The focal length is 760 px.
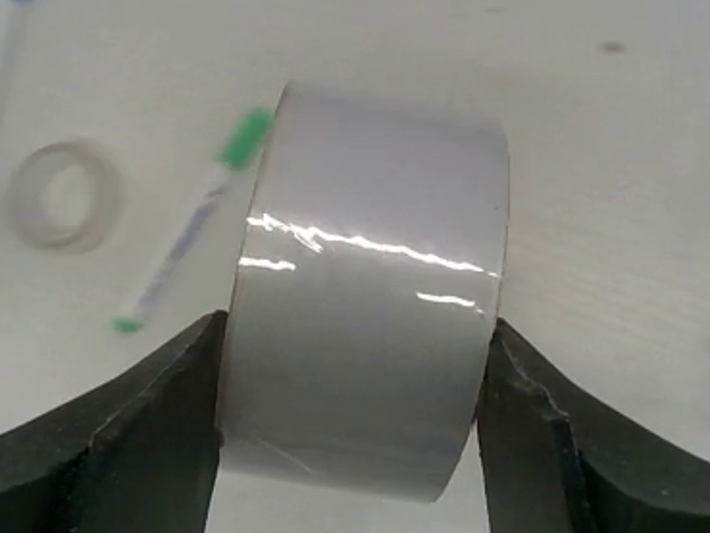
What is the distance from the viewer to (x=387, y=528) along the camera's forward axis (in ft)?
1.09

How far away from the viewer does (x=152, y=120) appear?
0.38 metres

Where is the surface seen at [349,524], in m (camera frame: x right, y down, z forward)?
(-0.002, 0.114, 0.336)

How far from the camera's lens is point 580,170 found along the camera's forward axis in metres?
0.33

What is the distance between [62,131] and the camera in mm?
385

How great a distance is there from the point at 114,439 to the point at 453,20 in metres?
0.30

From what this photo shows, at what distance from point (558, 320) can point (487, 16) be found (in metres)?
0.14

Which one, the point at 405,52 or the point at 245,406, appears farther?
the point at 405,52

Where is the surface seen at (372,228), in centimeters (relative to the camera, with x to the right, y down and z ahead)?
(0.3, -0.7, 13.4)

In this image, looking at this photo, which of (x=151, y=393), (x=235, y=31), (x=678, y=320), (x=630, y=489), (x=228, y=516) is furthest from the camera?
(x=235, y=31)

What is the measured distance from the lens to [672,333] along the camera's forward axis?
0.32 metres

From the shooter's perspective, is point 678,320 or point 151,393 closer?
point 151,393

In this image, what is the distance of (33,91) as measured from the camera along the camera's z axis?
15.37 inches

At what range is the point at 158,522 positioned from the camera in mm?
104

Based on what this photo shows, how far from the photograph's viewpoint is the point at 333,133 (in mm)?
146

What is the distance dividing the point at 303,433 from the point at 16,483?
0.07 metres

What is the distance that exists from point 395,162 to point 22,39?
32.6 cm
